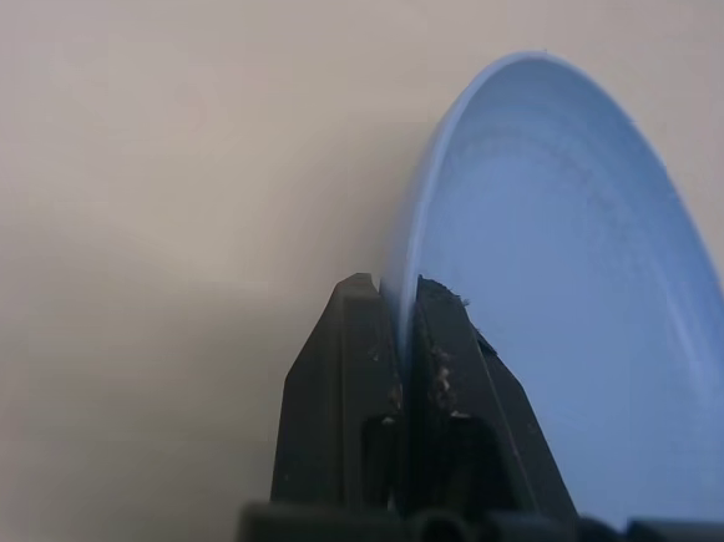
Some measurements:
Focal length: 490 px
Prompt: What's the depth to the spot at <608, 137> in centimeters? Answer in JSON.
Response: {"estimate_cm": 18.4}

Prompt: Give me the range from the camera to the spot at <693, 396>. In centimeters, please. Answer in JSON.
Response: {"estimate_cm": 20.7}

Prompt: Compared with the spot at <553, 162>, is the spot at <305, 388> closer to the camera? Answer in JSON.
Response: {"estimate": true}

